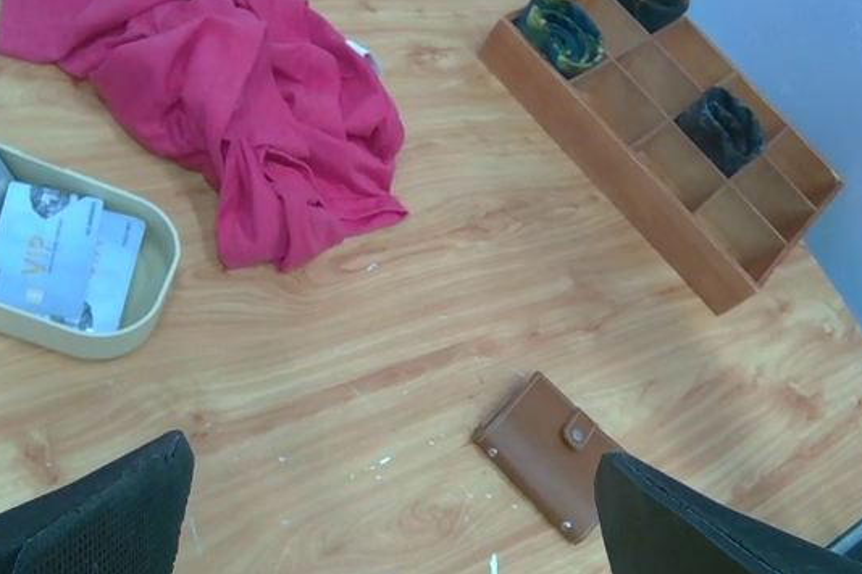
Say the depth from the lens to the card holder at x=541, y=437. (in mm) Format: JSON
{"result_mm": 500}
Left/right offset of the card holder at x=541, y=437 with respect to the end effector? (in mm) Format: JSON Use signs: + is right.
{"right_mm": 102}
